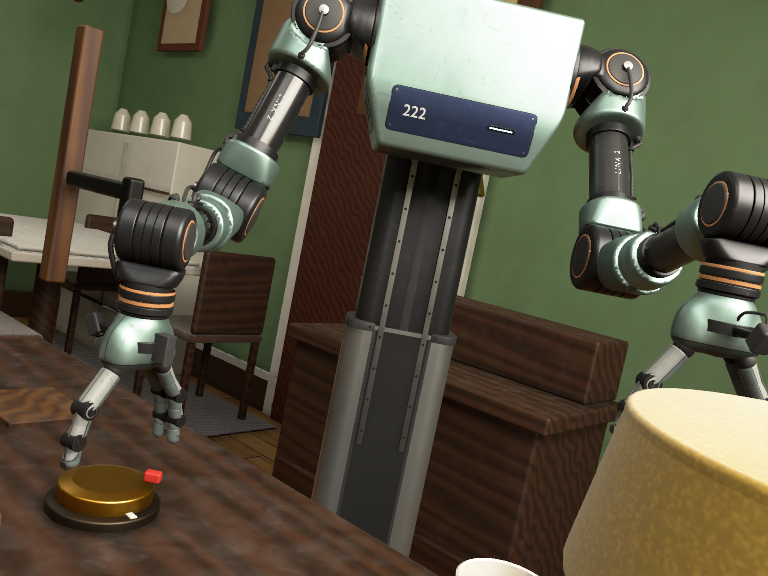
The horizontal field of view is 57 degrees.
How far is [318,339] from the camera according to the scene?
2.214 meters

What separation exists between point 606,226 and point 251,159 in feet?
1.732

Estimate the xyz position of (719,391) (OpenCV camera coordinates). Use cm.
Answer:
(114.1, 35.2, 240.1)

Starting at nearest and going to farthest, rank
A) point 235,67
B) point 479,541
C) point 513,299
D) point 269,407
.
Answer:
point 479,541 < point 513,299 < point 269,407 < point 235,67

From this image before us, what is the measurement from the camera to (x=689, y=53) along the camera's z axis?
2525 mm

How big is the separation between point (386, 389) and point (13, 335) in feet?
6.353

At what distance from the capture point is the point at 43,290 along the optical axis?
11.229 ft

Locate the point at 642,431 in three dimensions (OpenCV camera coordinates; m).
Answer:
(0.087, 0.048, 0.237)

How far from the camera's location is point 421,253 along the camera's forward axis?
1.297 meters

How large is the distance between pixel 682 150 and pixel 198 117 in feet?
9.877

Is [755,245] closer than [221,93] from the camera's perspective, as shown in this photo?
Yes

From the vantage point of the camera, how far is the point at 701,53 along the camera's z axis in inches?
98.35

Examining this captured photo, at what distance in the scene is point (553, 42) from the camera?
108.0cm

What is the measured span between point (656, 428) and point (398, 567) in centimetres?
61.1

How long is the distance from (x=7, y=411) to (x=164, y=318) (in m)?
0.381

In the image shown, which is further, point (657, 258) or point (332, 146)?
point (332, 146)

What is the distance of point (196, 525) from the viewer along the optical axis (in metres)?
0.780

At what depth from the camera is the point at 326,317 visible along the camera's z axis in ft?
11.580

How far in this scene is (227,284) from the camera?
3336 mm

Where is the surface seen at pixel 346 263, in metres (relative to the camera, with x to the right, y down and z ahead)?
(-0.184, -0.120, 3.461)

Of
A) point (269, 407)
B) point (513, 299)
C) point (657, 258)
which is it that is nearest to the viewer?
point (657, 258)

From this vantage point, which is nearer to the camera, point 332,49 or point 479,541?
point 332,49

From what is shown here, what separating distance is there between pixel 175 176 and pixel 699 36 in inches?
106.41
